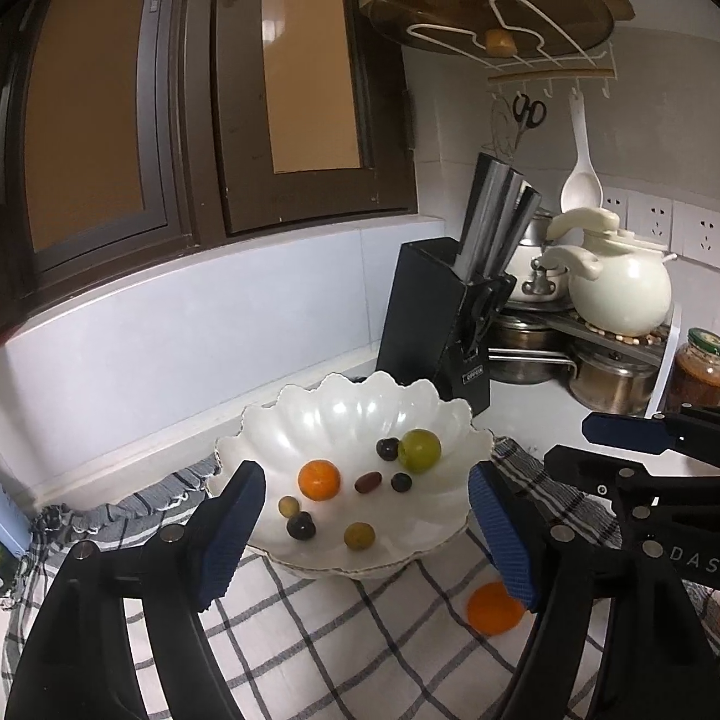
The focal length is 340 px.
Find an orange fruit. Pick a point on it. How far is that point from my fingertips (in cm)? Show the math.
Where the fingertips would meet: at (366, 465), depth ≈ 13.1 cm
Orange fruit: at (319, 476), depth ≈ 33.2 cm
Ahead = object depth - fingertip depth = 33.2 - 13.1 = 20.1 cm
Right of the fingertips ≈ -4.7 cm
Down from the fingertips ≈ 6.6 cm
Straight-line distance = √(ahead² + right² + down²) = √(20.1² + (-4.7)² + 6.6²) = 21.7 cm
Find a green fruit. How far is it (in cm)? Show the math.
Pixel: (418, 448)
Opposite edges: (403, 466), (434, 434)
Apparent span = √((434 - 403)² + (466 - 434)²) = 45 px
Real span ≈ 4.7 cm
Depth = focal length × real span / apparent span = 340 × 4.7 / 45 = 35.5 cm
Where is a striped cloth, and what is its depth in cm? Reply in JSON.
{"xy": [332, 648], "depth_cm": 20.6}
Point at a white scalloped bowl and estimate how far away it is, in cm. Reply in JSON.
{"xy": [338, 421], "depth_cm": 43.6}
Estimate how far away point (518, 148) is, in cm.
43.0
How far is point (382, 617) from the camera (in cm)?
22.9
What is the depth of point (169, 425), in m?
0.391
